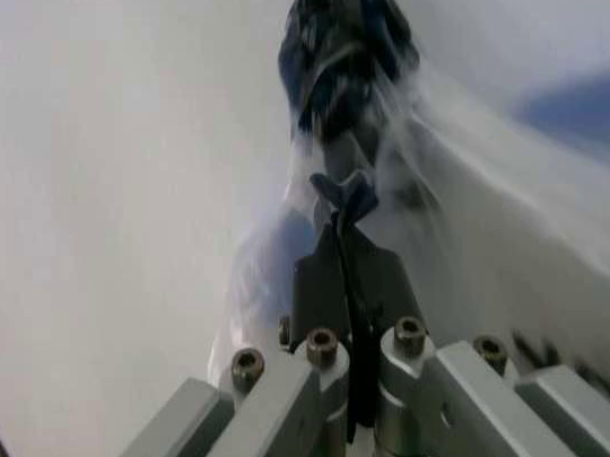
[request] I wonder if the surface at [154, 325] is further away from the camera than the surface at [66, 59]. (Y/N)
[reply] Y
[request] Range to the surface at [63, 332]? Round it.
[reply] 42 centimeters
[request] checking depth order, the surface at [144, 200] or the surface at [26, 172] nearer the camera?
[reply] the surface at [144, 200]
[request] the depth at the surface at [195, 357]? Round it.
[reply] 33 centimeters
[request] I want to know how far the surface at [365, 37] is from the camera. Round it.
[reply] 15 centimeters
[request] Judging from the image, how far is the surface at [66, 59] from the surface at [144, 200]? Round it.
[reply] 11 centimeters
